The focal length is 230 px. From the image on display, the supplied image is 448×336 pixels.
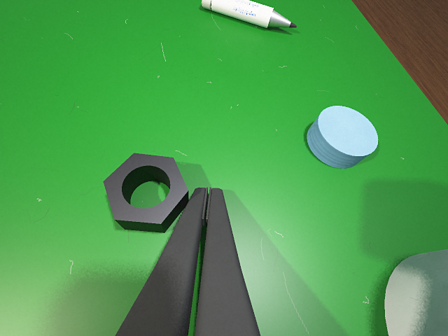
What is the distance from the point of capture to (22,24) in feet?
0.644

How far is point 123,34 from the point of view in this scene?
8.17 inches

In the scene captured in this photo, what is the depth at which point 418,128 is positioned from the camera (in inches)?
7.94

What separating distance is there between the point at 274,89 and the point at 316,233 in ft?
0.402

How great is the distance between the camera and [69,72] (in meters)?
0.178

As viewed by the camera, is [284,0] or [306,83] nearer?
[306,83]

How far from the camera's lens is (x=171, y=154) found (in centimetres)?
15.6

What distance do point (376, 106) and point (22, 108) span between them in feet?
0.921

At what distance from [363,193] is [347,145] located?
36 mm

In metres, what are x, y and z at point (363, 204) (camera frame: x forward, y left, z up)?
(0.158, -0.096, -0.025)

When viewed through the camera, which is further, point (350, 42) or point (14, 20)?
point (350, 42)

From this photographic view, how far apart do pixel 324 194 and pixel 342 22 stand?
231 millimetres

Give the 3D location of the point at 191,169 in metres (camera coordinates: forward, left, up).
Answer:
(0.153, 0.022, -0.001)

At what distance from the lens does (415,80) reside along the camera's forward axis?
163.6 cm

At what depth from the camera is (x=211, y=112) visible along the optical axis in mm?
179

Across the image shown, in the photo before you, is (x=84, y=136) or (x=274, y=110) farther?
(x=274, y=110)

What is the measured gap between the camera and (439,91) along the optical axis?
1.617m
